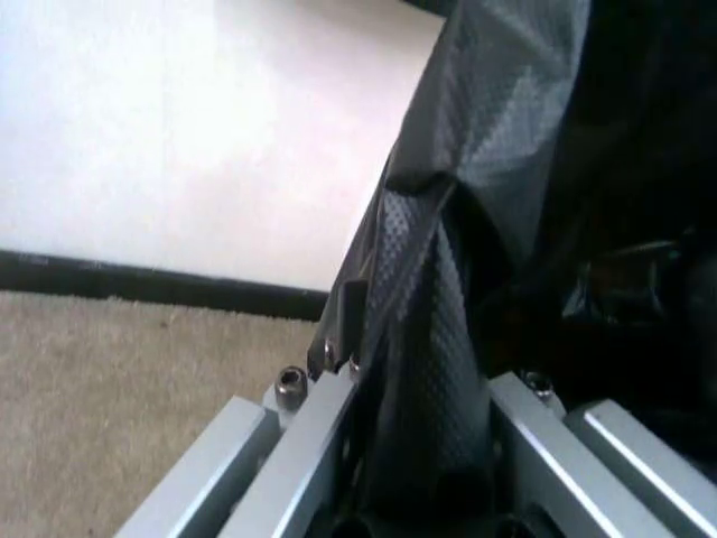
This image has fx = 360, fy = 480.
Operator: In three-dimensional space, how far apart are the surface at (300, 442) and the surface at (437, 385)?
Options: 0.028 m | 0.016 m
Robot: 0.028 m
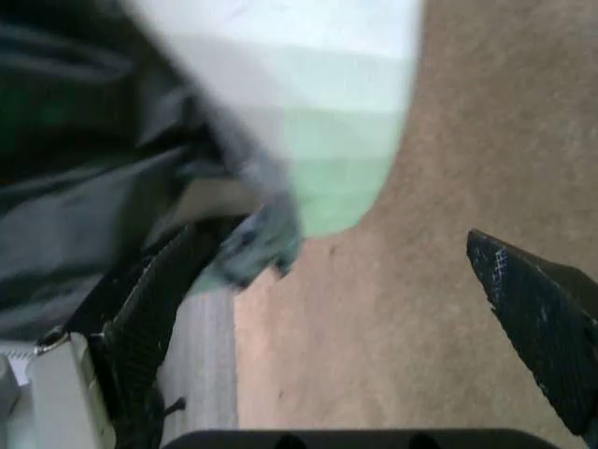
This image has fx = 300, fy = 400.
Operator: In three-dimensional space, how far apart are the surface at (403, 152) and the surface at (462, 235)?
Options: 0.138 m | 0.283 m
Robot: 0.138 m
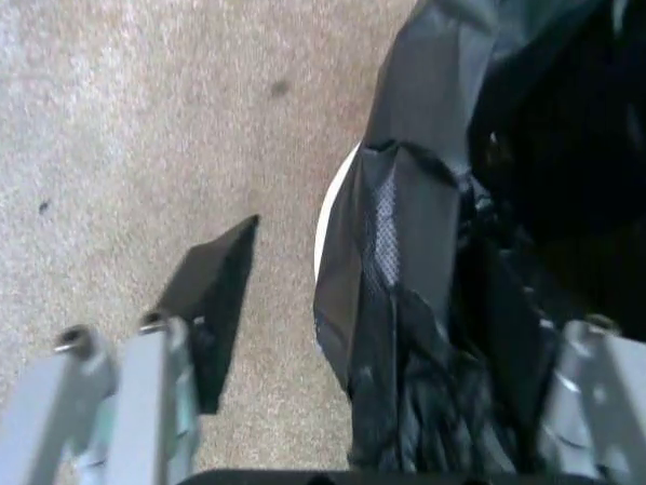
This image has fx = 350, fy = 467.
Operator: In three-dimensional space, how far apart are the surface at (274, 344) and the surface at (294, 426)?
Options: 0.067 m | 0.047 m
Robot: 0.067 m
